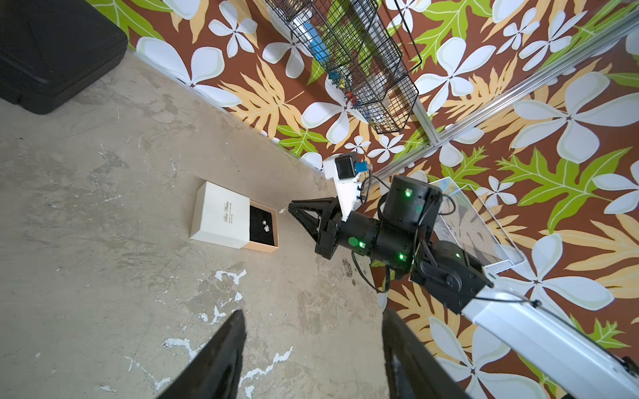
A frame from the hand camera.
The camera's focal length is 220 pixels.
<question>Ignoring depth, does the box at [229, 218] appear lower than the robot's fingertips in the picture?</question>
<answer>no</answer>
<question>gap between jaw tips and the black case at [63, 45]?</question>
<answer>approx. 44.7 centimeters</answer>
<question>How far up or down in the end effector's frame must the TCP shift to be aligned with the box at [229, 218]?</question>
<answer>12.7 centimeters down</answer>
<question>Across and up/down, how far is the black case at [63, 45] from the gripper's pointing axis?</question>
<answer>32.8 centimeters to the left and 12.1 centimeters up</answer>
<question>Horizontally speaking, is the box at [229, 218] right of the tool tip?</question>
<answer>no</answer>
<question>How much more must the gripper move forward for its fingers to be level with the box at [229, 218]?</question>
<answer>approx. 28.0 centimeters</answer>
